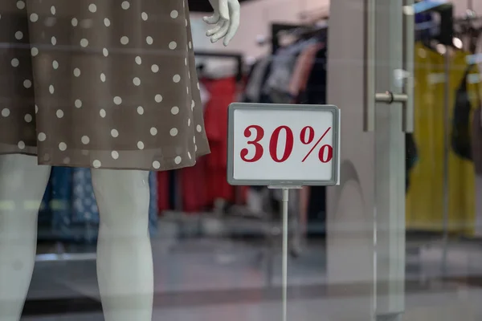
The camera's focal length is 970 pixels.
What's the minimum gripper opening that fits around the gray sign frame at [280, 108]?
Approx. 22.5 cm.

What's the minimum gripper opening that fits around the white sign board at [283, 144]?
Approx. 22.2 cm.

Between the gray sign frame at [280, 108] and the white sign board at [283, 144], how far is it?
Approx. 7.6 cm.

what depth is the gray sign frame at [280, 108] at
Approx. 196.2 cm.

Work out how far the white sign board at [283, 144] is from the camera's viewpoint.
Approx. 194.4 cm.

